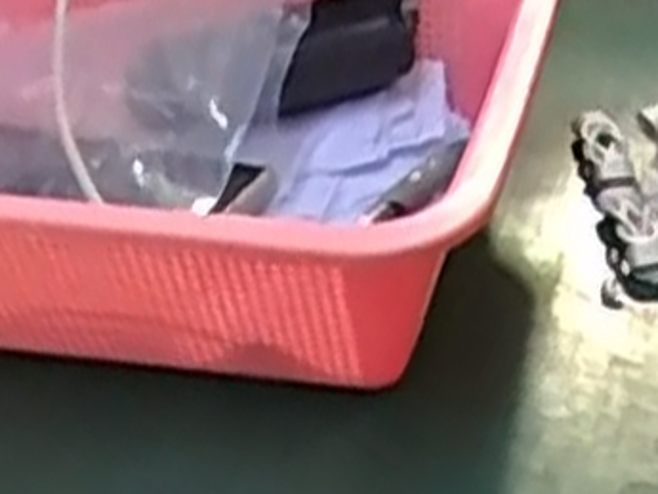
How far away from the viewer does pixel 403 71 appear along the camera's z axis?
531mm

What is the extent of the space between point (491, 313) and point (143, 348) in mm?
119

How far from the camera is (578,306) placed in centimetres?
49.4

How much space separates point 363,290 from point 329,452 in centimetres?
5.6

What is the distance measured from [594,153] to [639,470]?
157 millimetres

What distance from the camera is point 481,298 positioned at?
507mm

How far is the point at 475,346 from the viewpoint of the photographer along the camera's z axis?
484mm

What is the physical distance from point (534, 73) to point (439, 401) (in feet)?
0.346

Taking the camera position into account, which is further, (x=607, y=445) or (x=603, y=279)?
(x=603, y=279)

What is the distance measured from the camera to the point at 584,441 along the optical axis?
1.432 ft

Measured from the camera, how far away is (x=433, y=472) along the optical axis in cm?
43.5

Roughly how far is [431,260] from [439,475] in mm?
66

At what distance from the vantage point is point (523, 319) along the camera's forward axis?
495 millimetres

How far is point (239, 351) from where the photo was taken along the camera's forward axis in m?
0.452

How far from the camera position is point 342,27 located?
557 mm

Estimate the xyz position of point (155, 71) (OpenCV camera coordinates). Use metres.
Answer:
(-0.061, -0.062, 0.532)

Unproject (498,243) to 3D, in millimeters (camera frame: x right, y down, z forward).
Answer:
(61, -1, 536)

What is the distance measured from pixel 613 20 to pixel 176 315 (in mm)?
289

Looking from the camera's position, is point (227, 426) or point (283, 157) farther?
point (283, 157)

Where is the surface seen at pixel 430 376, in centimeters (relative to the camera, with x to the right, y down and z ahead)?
(3.2, 4.1, 47.2)
